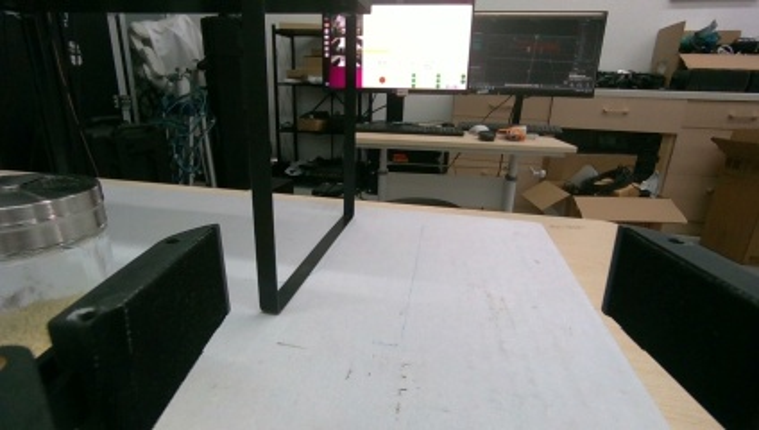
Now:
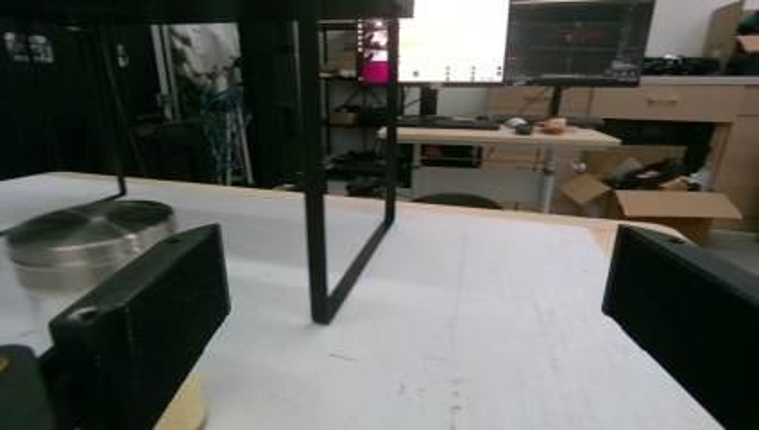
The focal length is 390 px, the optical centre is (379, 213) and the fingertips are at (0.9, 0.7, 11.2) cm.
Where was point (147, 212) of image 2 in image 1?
[69, 183]
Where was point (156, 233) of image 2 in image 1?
[76, 201]
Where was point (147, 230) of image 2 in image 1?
[66, 197]
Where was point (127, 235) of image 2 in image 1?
[43, 201]
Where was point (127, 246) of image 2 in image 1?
[42, 212]
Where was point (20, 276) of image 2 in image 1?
out of view
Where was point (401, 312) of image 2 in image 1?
[354, 302]
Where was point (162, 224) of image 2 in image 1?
[84, 194]
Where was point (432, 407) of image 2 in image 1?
[378, 390]
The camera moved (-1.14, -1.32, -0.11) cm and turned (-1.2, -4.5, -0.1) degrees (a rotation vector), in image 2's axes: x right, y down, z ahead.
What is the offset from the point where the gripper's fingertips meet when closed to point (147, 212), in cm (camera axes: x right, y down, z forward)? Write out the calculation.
Same point in image 1: (69, 183)
Lens distortion: small
With the camera's turn undone = (69, 183) rotated by (1.2, 4.5, 0.1) degrees = (116, 176)
Disparity in y = 176 - 212 = -36 px
Pixels from centre = 176 - 213 = -37 px
Depth = (focal length * move down - pixels from centre * move ahead) / disparity = (390 * (-1.32) - (-37) * (-0.11)) / (-36) = (-514.8 - 4.07) / (-36) = -518.87 / (-36) = 14.4 cm
Right of the camera = (x - centre x) * depth / focal length = (147 - 379) * 14.4 / 390 = -8.6 cm
Down from the camera = (y - centre y) * depth / focal length = (212 - 213) * 14.4 / 390 = 0.0 cm
From the fingertips = (right, down, depth) - fingertips = (-8.6, 0.0, 14.4) - (0.9, 0.7, 11.2) = (-9.5, -0.7, 3.2) cm
Between the fingers? no
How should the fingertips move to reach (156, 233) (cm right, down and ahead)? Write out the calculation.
Same point in image 1: (76, 201)
Lens distortion: small
With the camera's turn undone = (76, 201) rotated by (1.2, 4.5, 0.1) degrees = (122, 193)
Disparity in y = 193 - 233 = -40 px
Pixels from centre = 193 - 213 = -20 px
Depth = (focal length * move down - pixels from centre * move ahead) / disparity = (390 * (-1.32) - (-20) * (-0.11)) / (-40) = (-514.8 - 2.2) / (-40) = -517 / (-40) = 12.9 cm
Right of the camera = (x - centre x) * depth / focal length = (156 - 379) * 12.9 / 390 = -7.4 cm
Down from the camera = (y - centre y) * depth / focal length = (233 - 213) * 12.9 / 390 = 0.7 cm
From the fingertips = (right, down, depth) - fingertips = (-7.4, 0.7, 12.9) - (0.9, 0.7, 11.2) = (-8.3, 0.0, 1.7) cm
Between the fingers? no
